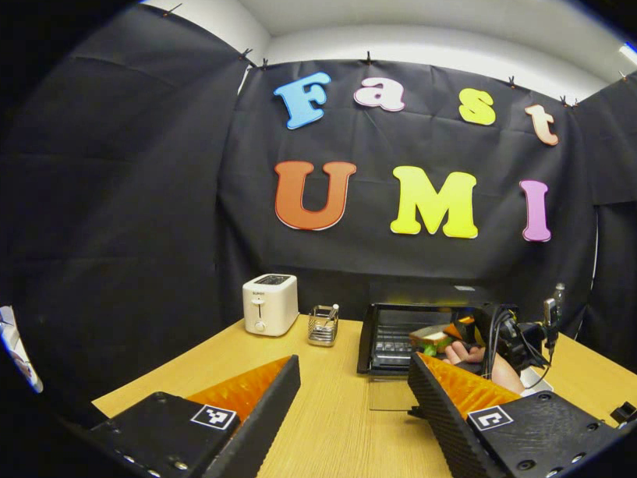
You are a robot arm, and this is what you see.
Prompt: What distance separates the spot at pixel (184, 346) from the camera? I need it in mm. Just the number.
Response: 771

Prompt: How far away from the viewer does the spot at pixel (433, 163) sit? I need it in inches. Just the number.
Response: 33.6

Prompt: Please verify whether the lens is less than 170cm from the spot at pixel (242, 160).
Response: Yes.

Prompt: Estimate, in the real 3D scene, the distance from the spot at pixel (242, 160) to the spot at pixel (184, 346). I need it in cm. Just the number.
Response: 84.9

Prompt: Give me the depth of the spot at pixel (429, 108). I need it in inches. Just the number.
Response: 33.8

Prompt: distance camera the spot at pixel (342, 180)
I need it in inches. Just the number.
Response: 35.8

